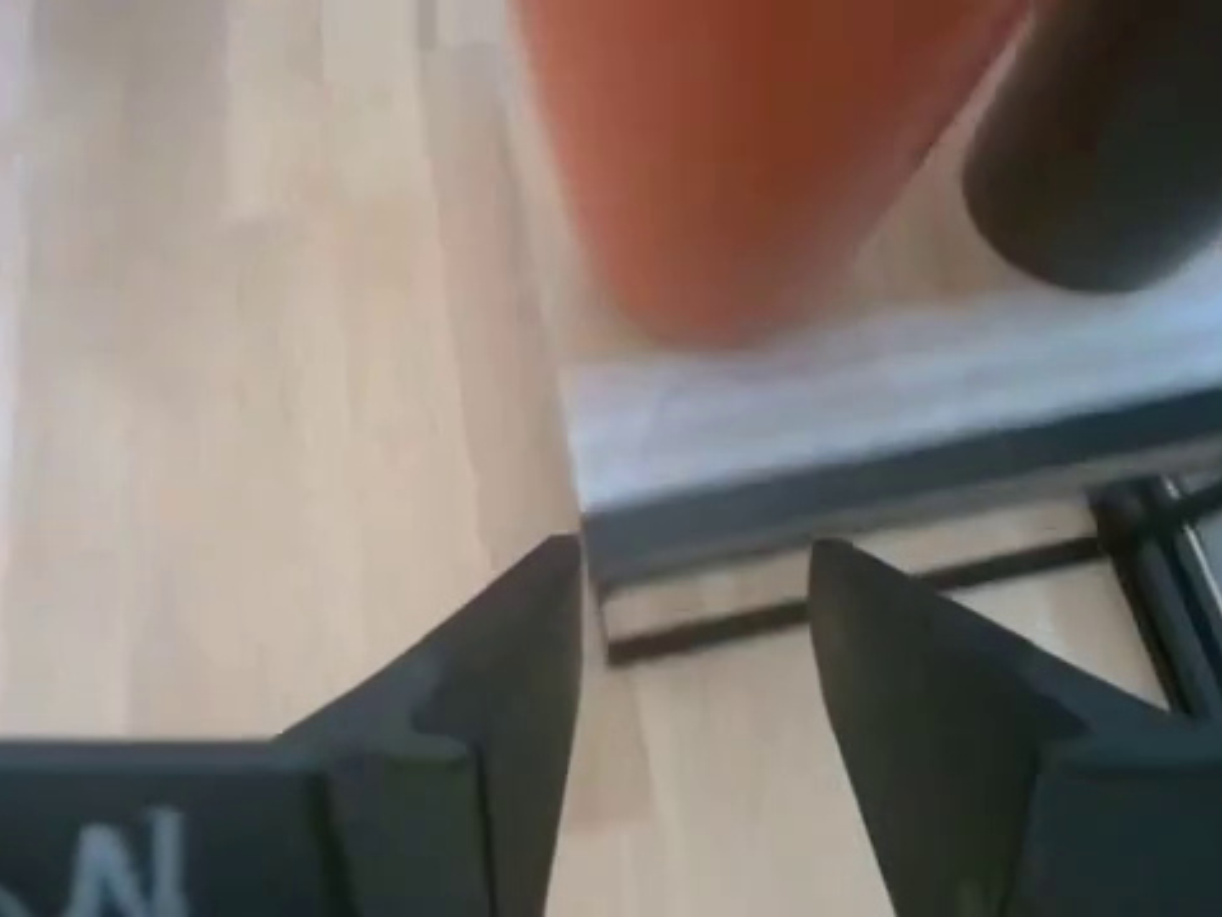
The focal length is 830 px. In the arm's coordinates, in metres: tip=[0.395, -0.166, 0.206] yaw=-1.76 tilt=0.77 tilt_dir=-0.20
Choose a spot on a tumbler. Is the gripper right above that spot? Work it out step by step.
Tumbler: at (1182, 128)
Going straight down, the gripper lands at: (635, 738)
Error right in the picture ≈ 0.090 m
Error up in the picture ≈ 0.083 m
Picture right, in the arm's axes = (cos(yaw), sin(yaw)) = (cos(-1.76), sin(-1.76)) = (-0.188, -0.982)
Picture up, in the arm's axes = (-sin(yaw), cos(yaw)) = (0.982, -0.188)
Move = error right * picture right + error up * picture up = 0.090 * (-0.188, -0.982) + 0.083 * (0.982, -0.188) = (0.065, -0.104) m
New position = tip + move = (0.395, -0.166) + (0.065, -0.104) = (0.460, -0.270) m
Length of the move = sqrt(0.065^2 + (-0.104)^2) = 0.123 m
Lined up (within 0.02 m)? 0.123 >= 0.02, so no
